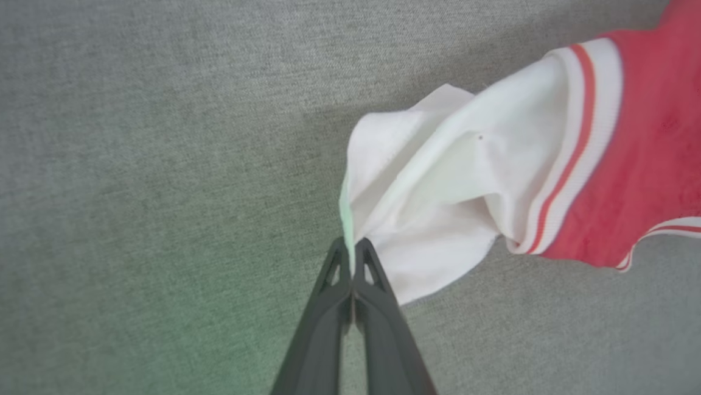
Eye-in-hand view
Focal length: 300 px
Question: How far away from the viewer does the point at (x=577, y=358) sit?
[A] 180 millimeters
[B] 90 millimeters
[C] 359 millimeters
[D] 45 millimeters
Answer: [A] 180 millimeters

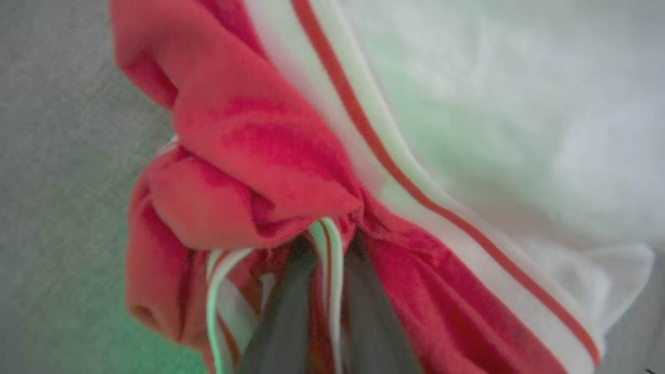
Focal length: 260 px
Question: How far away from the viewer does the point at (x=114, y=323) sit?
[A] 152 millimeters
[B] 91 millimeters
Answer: [B] 91 millimeters

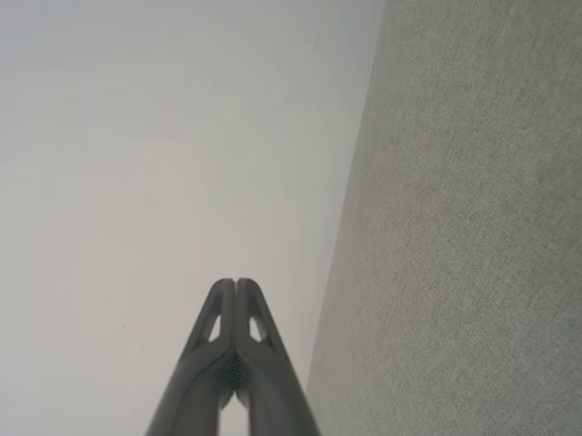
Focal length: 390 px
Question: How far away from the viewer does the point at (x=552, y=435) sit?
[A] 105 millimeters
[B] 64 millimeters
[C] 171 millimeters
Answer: [C] 171 millimeters

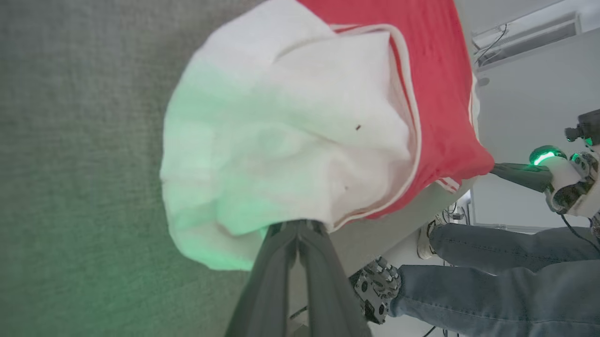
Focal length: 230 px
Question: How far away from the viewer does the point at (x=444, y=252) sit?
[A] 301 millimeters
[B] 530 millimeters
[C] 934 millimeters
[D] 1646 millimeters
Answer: [C] 934 millimeters

